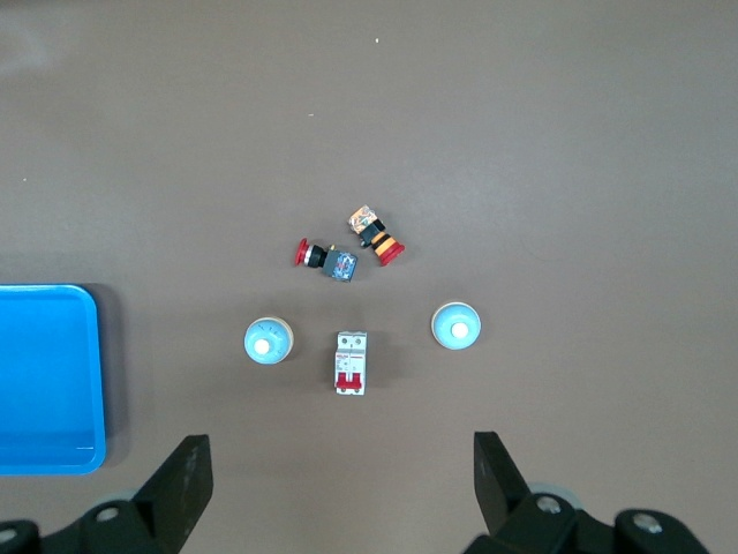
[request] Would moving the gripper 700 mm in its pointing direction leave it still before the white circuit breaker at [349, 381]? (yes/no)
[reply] no
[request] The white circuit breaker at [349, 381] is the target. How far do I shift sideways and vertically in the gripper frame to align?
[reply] left: 12 mm, then down: 109 mm
